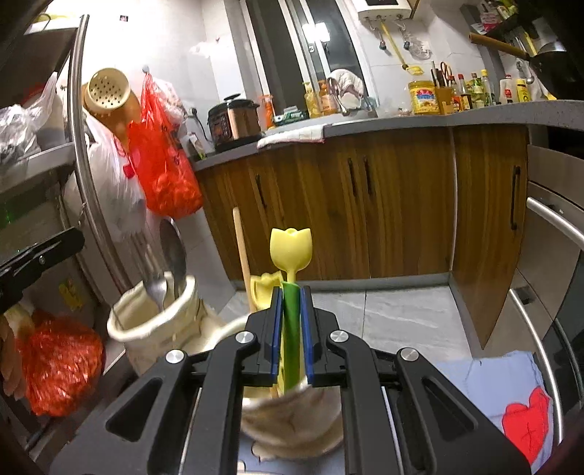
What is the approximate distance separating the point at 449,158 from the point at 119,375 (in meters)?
1.210

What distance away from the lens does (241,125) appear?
1.018 metres

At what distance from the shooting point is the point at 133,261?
2.375 feet

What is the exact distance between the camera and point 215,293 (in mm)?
1175

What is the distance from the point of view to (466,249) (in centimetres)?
66.1

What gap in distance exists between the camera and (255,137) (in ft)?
3.471

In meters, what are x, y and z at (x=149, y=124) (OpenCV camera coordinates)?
(-0.560, -0.463, 0.688)

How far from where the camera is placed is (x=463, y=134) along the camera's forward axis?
52.1 centimetres

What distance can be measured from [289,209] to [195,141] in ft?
2.039

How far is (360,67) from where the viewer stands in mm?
1151

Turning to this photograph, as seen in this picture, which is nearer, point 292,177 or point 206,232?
point 292,177

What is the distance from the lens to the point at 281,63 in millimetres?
1272

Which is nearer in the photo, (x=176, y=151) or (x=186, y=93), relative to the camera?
(x=176, y=151)

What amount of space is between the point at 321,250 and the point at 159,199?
2.401 ft

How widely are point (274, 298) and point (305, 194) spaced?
85.3cm

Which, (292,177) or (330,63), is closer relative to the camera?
(292,177)

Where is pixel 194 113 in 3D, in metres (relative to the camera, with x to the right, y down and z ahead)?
(-0.526, -0.700, 1.025)

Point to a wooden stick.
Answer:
(240, 249)

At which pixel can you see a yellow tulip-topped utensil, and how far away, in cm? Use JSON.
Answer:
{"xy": [291, 251], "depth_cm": 13.0}
